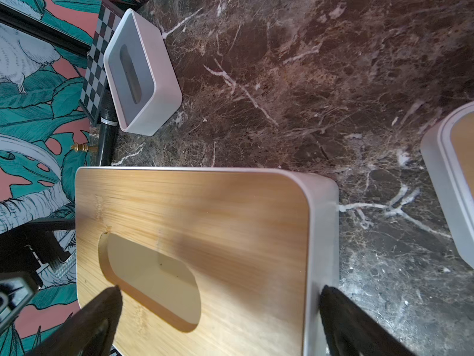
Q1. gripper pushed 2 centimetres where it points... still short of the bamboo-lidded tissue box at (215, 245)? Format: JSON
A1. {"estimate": false}

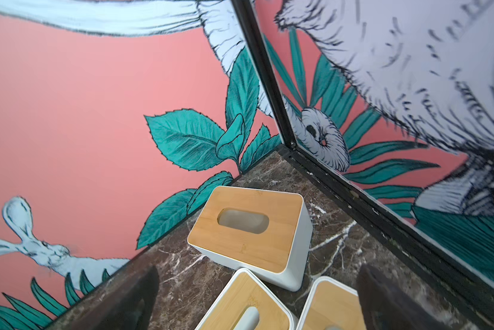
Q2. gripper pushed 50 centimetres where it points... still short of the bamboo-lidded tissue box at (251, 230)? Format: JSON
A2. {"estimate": false}

